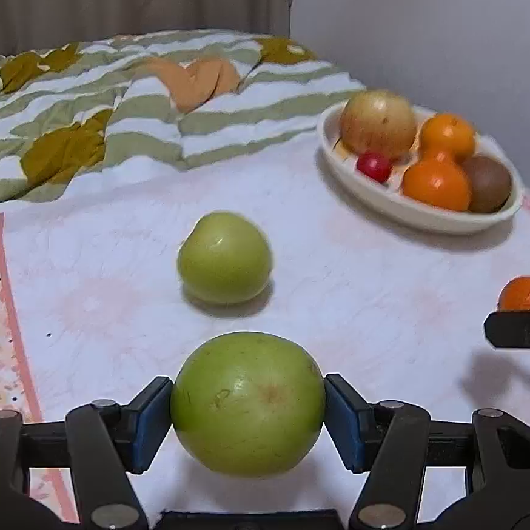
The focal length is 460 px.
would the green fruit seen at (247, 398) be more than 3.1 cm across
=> Yes.
